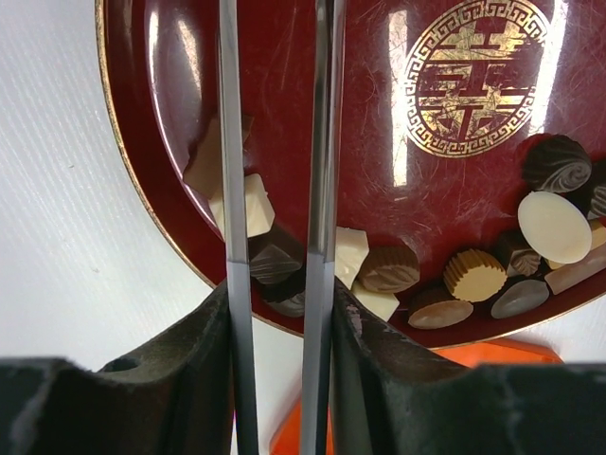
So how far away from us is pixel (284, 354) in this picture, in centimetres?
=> ~27.6 centimetres
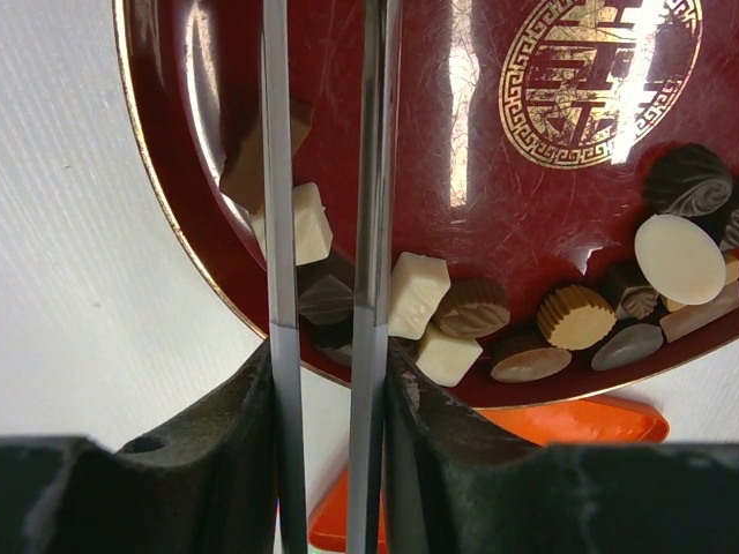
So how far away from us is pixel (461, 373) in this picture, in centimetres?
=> ~23.6 centimetres
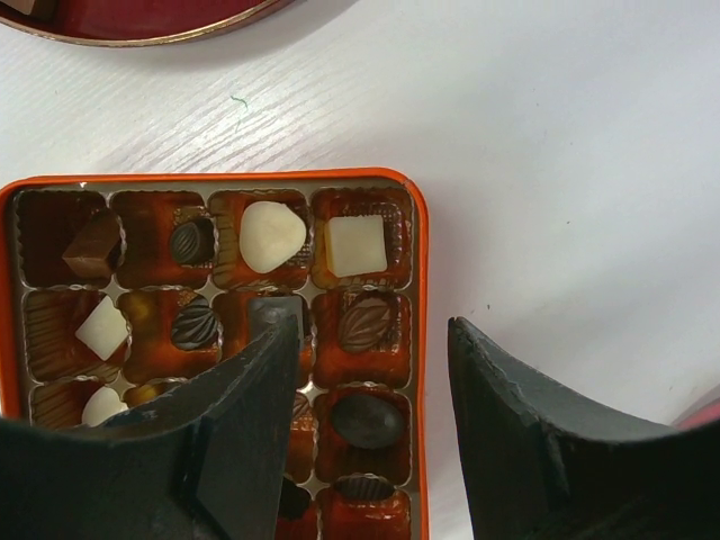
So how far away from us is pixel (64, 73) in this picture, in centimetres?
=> ~25.5 centimetres
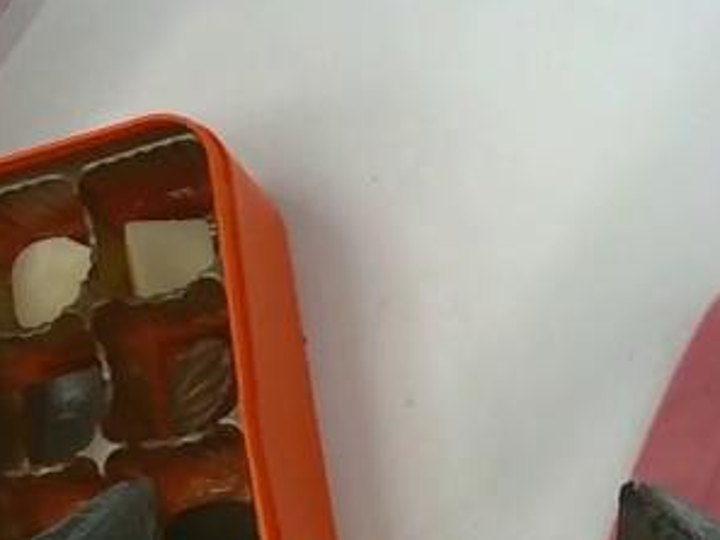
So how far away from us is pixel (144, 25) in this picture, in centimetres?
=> ~39.1 centimetres
